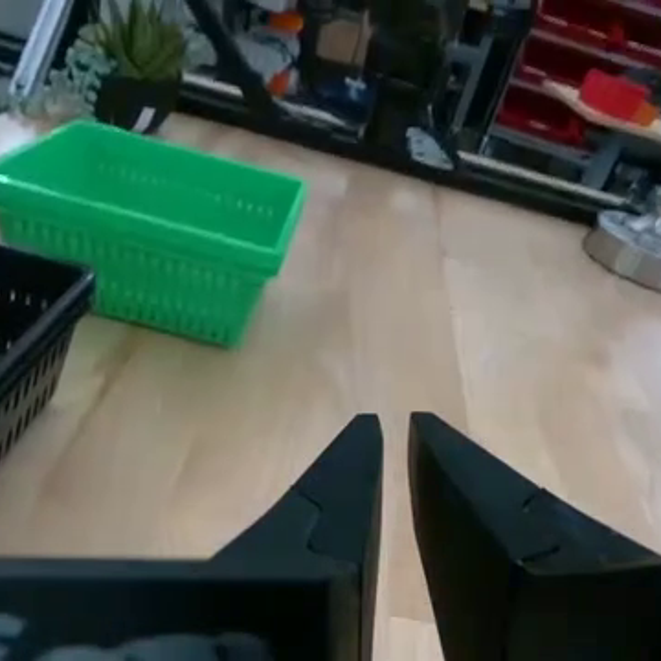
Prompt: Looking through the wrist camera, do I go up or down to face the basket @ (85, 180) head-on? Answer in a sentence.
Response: In the wrist camera frame, the gripper points at the basket @ (85, 180) by going up.

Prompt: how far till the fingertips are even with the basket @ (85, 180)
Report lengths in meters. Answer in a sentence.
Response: The axial distance from the jaws to the basket @ (85, 180) is 0.285 metres.

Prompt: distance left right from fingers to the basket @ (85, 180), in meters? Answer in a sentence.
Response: The left-right offset of the basket @ (85, 180) with respect to the end effector is 0.168 metres left.

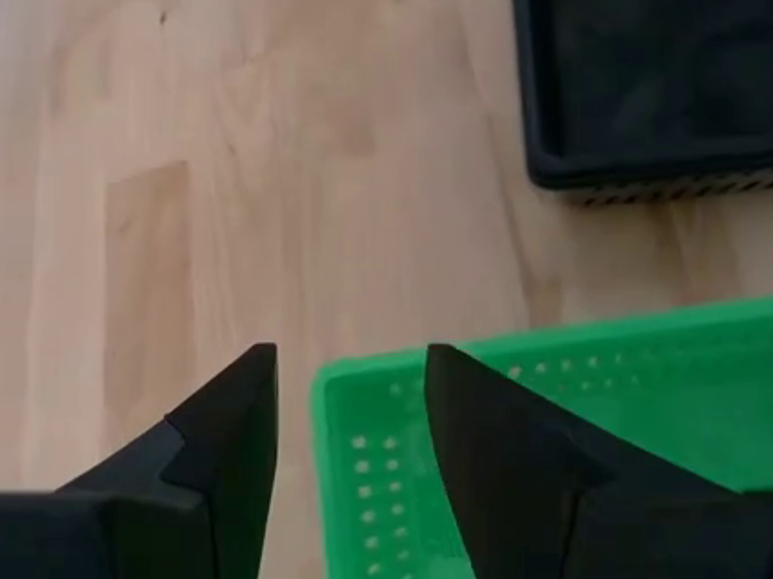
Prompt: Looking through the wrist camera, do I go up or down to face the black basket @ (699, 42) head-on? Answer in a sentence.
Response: In the wrist camera frame, the gripper points at the black basket @ (699, 42) by going up.

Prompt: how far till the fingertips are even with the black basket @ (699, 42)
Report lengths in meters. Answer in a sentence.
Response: The axial distance from the jaws to the black basket @ (699, 42) is 0.142 metres.

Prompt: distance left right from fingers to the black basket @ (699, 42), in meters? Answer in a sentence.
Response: The left-right offset of the black basket @ (699, 42) with respect to the end effector is 0.140 metres right.

